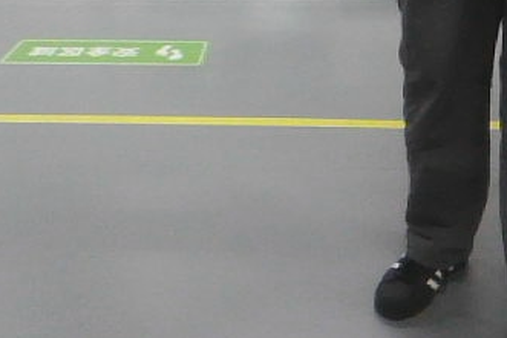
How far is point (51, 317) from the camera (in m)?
1.481
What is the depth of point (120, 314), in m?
1.498
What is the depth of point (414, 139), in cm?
140.9
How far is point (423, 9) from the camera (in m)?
1.273
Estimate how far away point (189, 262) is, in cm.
166.9
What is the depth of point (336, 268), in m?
1.611
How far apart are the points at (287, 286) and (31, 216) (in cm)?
66.9
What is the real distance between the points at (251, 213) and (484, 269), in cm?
54.6
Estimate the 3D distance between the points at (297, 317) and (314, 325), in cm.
4.0
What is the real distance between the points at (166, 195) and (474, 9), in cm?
92.5
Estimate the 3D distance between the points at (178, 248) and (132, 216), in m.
0.181
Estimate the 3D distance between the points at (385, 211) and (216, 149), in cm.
58.3
